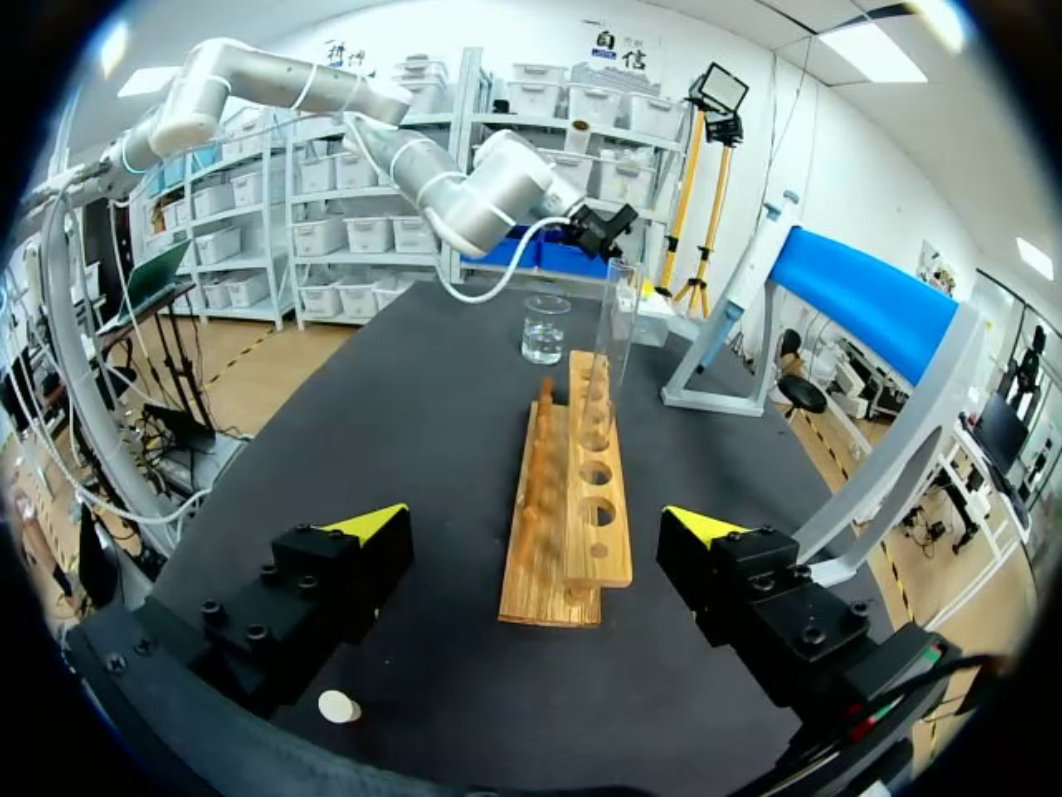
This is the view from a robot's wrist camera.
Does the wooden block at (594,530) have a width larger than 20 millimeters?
Yes.
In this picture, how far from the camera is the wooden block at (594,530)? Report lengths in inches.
Close to 7.0 inches.
